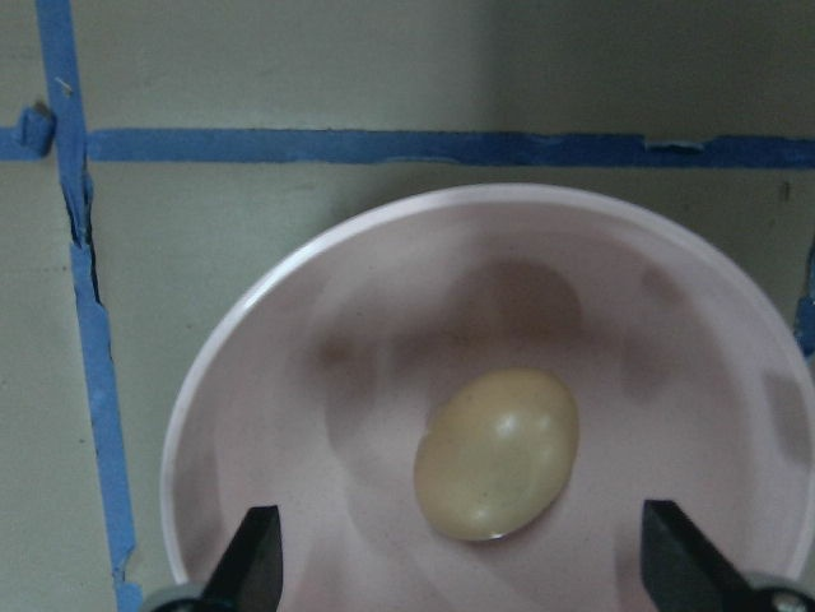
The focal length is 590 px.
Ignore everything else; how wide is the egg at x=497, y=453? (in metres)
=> 0.05 m.
